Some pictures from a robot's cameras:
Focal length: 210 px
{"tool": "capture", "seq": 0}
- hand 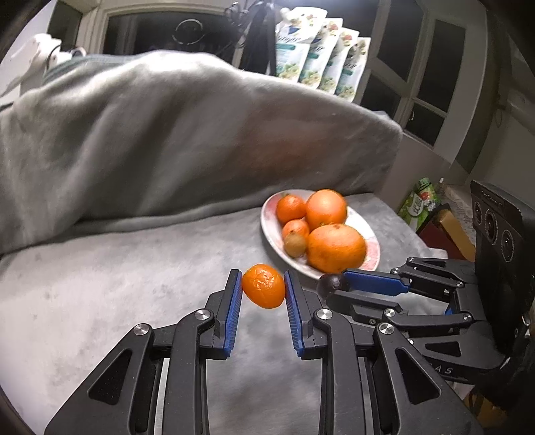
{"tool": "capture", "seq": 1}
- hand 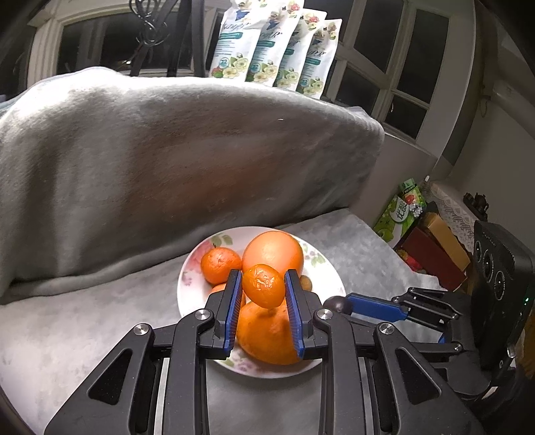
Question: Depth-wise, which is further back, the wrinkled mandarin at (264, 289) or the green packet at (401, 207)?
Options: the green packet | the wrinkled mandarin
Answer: the green packet

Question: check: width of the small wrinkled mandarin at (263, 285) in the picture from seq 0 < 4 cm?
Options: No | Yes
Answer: Yes

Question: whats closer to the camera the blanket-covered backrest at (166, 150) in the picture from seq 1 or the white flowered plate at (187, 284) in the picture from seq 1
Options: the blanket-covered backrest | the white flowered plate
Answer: the blanket-covered backrest

